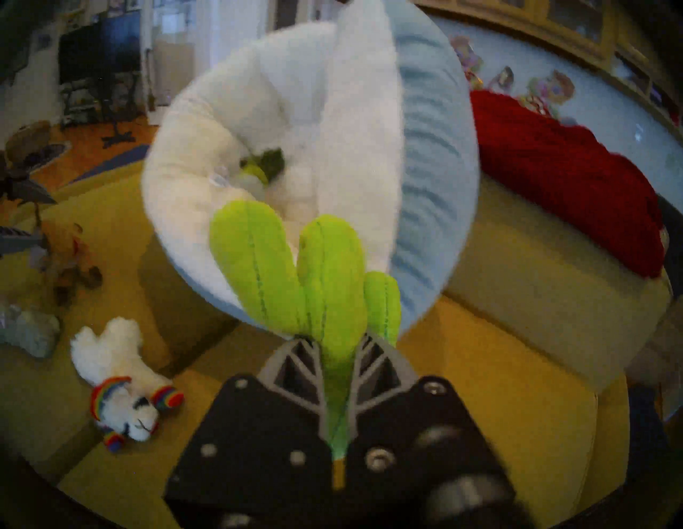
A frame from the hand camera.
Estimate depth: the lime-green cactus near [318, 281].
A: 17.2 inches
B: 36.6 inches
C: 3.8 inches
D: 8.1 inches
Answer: C
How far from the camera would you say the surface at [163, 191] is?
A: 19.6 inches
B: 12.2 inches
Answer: B
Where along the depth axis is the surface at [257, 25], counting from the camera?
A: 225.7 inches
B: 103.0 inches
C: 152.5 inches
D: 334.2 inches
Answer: B
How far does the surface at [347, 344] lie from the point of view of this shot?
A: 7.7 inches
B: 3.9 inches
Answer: B
